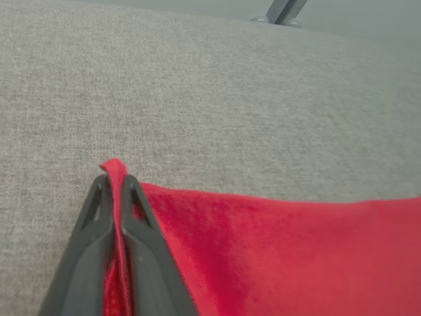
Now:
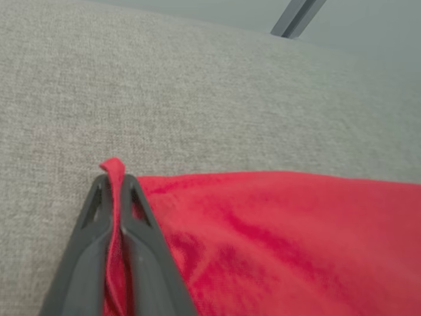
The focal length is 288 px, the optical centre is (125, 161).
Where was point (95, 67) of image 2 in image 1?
[66, 77]
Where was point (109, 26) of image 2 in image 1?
[84, 30]
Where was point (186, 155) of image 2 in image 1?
[158, 168]
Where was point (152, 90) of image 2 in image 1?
[125, 98]
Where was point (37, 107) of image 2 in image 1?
[3, 127]
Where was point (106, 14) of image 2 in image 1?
[81, 16]
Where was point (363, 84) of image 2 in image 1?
[356, 73]
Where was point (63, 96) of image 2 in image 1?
[30, 113]
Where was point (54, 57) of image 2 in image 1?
[23, 70]
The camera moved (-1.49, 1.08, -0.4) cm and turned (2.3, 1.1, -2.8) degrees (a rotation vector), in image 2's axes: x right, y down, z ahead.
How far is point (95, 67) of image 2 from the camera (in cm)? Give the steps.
Match in image 1: (66, 77)
Lens distortion: small
Corrected for the turn = (66, 77) rotated by (-2.3, -1.1, 2.8) degrees = (65, 86)
Parallax in x = 65 − 95 = -30 px
Pixels from centre = 65 − 125 = -60 px
Depth = (focal length × move right − pixels from centre × move ahead) ÷ parallax = (288 × (-1.49) − (-60) × (-0.4)) ÷ (-30) = (-429.12 − 24) ÷ (-30) = -453.12 ÷ (-30) = 15.1 cm
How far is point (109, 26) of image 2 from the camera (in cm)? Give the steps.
Match in image 1: (84, 30)
Lens distortion: small
Corrected for the turn = (84, 30) rotated by (-2.3, -1.1, 2.8) degrees = (85, 41)
Parallax in x = 85 − 109 = -24 px
Pixels from centre = 85 − 125 = -40 px
Depth = (focal length × move right − pixels from centre × move ahead) ÷ parallax = (288 × (-1.49) − (-40) × (-0.4)) ÷ (-24) = (-429.12 − 16) ÷ (-24) = -445.12 ÷ (-24) = 18.5 cm
